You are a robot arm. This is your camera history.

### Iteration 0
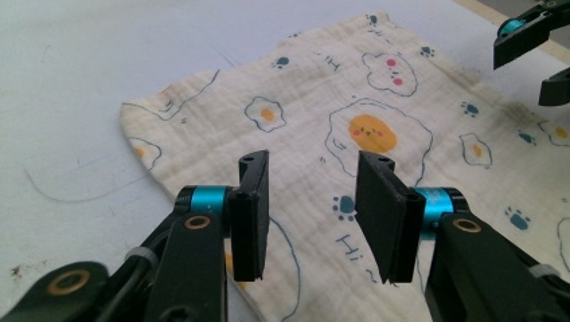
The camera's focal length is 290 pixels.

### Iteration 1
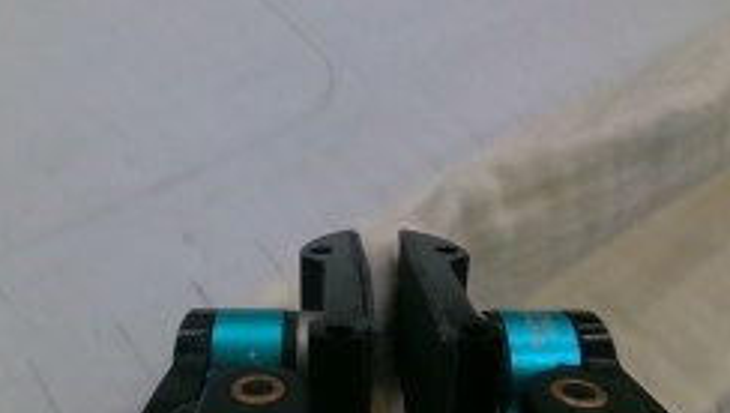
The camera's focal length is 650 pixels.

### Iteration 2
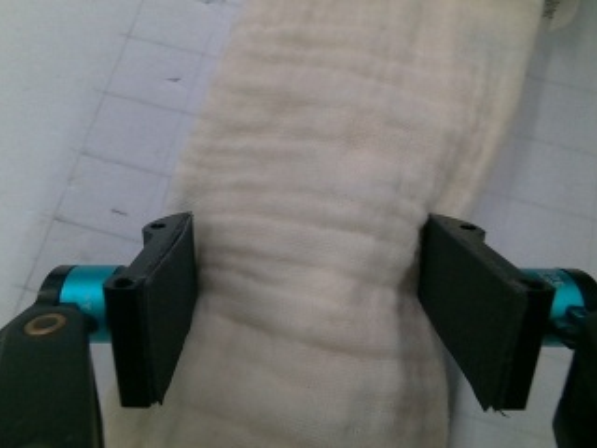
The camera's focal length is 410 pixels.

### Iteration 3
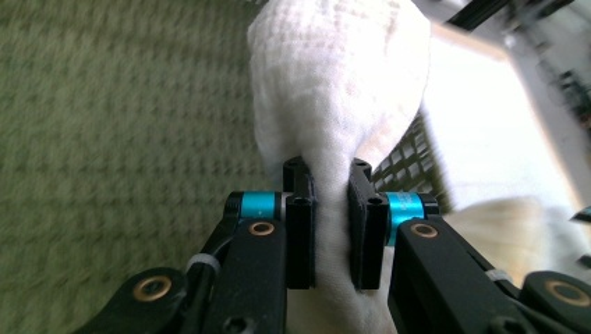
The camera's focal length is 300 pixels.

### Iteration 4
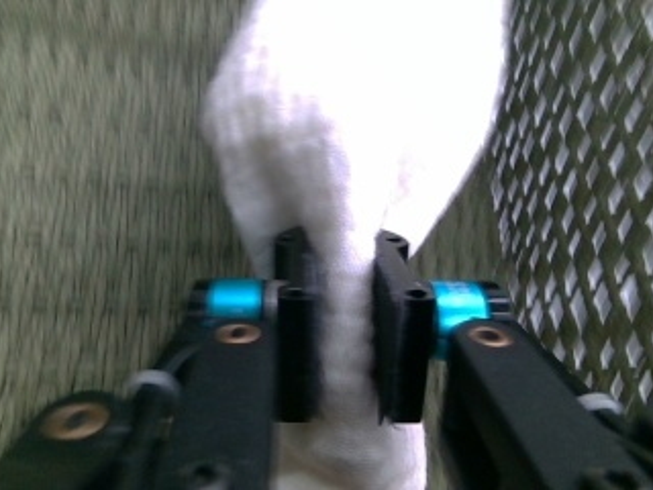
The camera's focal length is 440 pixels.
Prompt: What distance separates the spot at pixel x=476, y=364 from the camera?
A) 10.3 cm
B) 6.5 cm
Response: B

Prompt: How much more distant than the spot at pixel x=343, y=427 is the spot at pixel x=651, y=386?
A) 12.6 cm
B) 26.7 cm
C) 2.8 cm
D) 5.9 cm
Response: D

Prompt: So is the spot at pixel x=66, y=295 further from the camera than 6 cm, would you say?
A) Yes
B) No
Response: A

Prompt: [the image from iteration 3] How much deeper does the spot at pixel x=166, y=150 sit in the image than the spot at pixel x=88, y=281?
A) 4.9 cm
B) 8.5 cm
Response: A

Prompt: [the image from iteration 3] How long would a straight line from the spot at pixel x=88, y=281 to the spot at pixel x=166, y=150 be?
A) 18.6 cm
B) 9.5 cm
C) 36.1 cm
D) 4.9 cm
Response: B

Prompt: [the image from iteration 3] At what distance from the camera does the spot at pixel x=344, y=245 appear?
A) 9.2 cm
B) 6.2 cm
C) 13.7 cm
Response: A

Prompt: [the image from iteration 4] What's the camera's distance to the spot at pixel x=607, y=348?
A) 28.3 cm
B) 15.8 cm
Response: B

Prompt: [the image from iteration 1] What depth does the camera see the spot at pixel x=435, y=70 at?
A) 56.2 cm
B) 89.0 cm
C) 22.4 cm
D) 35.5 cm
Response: C

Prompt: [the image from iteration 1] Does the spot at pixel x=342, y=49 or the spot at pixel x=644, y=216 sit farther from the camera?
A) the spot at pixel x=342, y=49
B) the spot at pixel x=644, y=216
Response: A

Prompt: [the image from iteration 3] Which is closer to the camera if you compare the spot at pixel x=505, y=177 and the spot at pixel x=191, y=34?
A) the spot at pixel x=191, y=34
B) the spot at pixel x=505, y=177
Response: A

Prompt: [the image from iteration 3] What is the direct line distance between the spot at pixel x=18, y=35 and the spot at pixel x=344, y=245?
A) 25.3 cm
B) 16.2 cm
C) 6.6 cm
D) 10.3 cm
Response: A

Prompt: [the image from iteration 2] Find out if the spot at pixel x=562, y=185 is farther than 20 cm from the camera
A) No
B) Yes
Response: A

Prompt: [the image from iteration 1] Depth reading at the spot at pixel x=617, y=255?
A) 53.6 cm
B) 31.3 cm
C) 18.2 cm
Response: C

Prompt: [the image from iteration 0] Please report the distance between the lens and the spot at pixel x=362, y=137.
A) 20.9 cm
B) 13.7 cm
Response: A

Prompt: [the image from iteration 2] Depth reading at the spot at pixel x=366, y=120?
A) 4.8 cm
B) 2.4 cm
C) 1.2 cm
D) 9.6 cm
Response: D

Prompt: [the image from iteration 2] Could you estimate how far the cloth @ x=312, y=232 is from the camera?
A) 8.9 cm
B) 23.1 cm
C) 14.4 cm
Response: A

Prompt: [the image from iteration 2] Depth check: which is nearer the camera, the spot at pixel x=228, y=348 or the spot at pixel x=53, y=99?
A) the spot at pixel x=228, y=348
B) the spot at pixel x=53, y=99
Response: A

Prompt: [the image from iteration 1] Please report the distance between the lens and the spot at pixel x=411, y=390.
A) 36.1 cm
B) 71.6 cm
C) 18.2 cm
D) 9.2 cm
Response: D

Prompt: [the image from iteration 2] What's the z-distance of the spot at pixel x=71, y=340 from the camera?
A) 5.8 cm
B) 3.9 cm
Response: A

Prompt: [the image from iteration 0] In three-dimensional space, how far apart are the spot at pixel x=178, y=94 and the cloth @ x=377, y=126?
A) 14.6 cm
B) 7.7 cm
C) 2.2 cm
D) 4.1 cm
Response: A

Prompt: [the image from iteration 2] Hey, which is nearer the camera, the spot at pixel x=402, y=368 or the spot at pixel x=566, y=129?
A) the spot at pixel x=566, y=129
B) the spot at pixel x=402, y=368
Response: B

